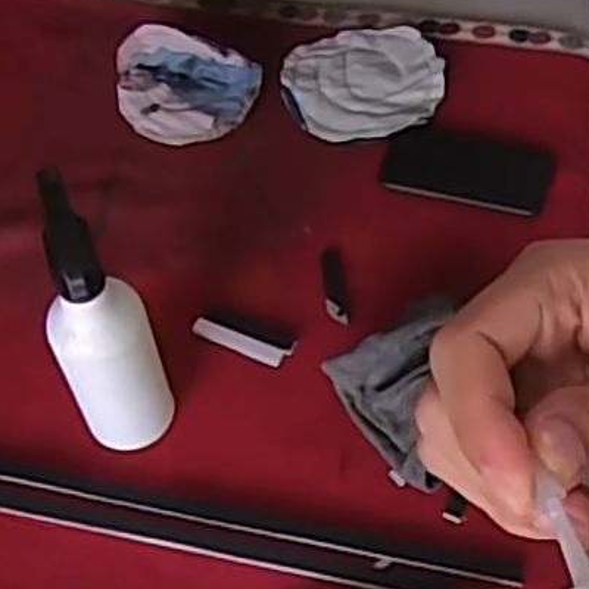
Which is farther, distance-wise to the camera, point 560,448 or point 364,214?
point 364,214

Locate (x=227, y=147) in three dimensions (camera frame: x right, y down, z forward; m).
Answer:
(-0.066, -0.145, 0.908)

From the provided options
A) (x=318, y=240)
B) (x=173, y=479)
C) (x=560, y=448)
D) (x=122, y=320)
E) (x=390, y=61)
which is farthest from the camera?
(x=390, y=61)

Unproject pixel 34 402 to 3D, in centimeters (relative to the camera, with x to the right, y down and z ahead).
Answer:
(-21.1, 8.7, 75.1)

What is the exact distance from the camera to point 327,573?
0.664 m

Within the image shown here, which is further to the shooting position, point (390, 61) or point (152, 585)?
point (390, 61)

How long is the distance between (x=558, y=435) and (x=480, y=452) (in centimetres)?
2.4

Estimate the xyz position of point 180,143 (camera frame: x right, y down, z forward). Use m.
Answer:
(-0.115, -0.152, 0.921)

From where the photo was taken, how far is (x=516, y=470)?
0.230 metres

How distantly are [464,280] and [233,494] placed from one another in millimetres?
265

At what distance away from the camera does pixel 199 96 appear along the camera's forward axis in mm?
937

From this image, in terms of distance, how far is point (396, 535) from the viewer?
0.673 meters

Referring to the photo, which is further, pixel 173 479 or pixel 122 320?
pixel 173 479

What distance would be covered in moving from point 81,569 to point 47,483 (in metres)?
0.074

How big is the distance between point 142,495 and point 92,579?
68 mm

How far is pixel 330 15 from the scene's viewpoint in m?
1.003

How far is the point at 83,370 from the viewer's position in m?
0.629

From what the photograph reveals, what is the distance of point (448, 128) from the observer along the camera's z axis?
2.946 feet

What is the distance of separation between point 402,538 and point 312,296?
22.1cm

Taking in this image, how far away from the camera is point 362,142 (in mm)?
898

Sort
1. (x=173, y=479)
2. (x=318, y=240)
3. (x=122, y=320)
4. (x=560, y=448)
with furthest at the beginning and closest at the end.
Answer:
(x=318, y=240)
(x=173, y=479)
(x=122, y=320)
(x=560, y=448)

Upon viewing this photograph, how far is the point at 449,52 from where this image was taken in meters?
0.957

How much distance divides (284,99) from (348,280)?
0.774 feet
